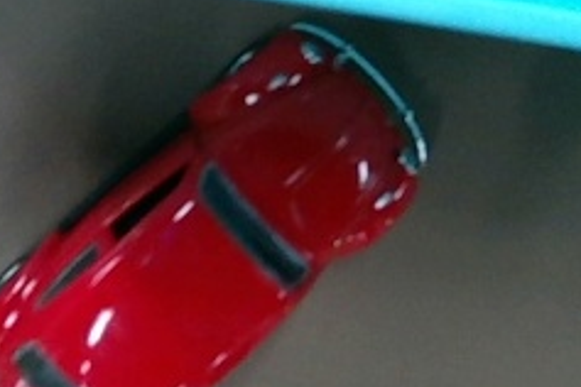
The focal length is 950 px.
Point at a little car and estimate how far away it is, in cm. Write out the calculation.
Pixel: (292, 160)
Edges: (122, 173), (268, 332)
Span in the image = √((268 − 122)² + (332 − 173)²) = 216 px
Actual span ≈ 4.6 cm
Distance from the camera = focal length × actual span / span in the image = 950 × 4.6 / 216 = 20.2 cm
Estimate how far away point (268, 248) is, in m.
0.193
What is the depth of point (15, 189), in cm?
21.7
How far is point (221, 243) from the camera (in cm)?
19.1
